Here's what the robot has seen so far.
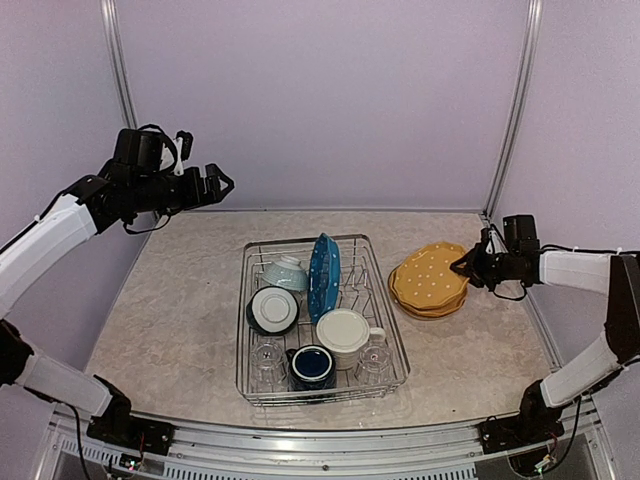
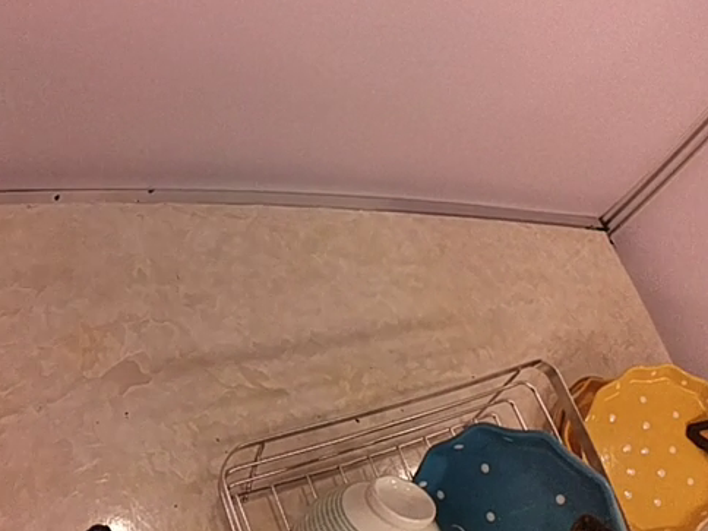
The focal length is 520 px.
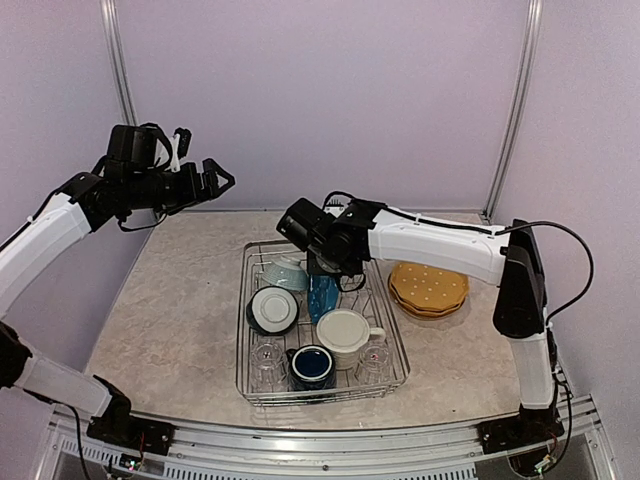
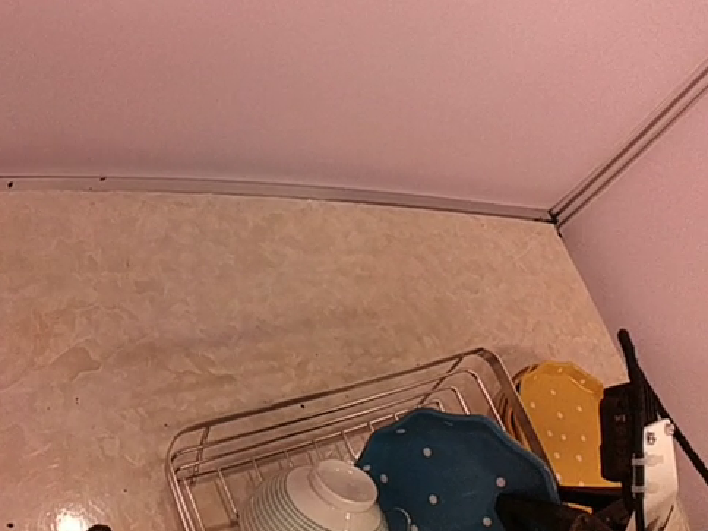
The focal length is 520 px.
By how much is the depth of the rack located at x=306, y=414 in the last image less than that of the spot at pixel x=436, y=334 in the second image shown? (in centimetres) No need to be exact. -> 9
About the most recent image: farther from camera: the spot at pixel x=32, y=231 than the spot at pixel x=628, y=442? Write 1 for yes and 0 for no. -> 1
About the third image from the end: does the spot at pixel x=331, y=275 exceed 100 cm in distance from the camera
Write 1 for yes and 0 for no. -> 0
